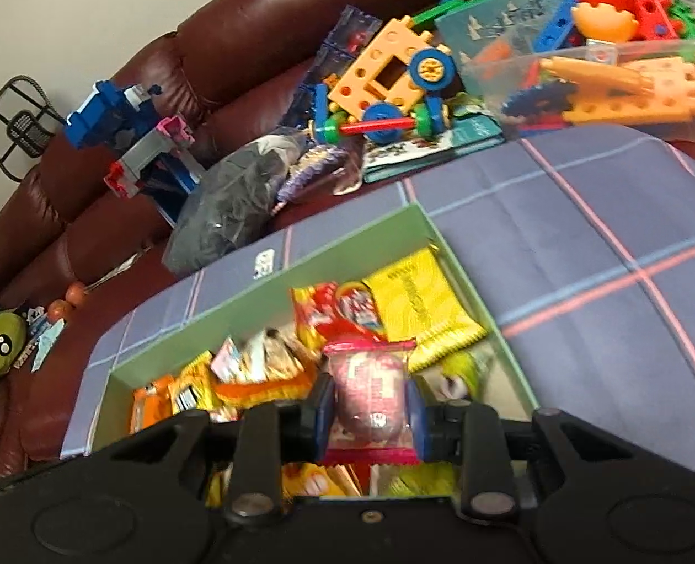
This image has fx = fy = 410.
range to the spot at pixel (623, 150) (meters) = 0.354
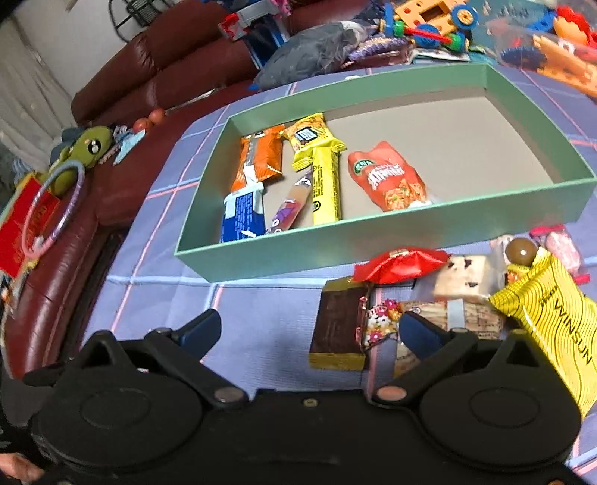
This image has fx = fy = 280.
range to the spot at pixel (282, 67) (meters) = 0.510
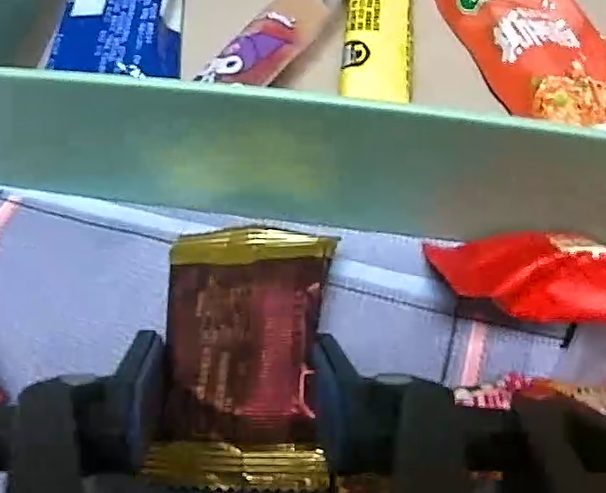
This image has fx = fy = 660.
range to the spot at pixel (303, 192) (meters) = 0.182
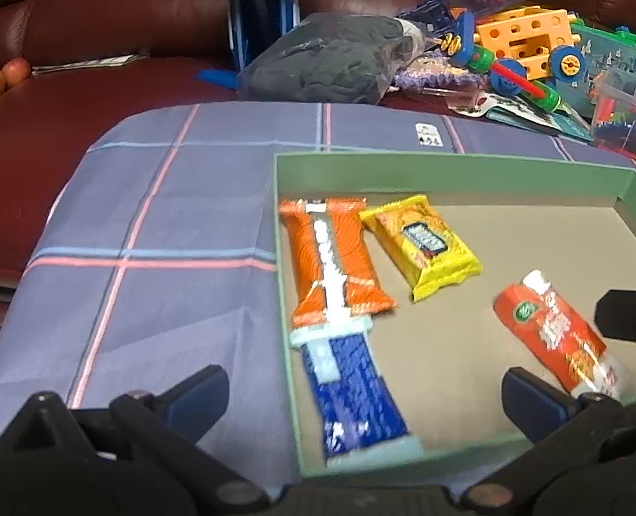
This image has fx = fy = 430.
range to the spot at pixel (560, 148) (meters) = 0.489
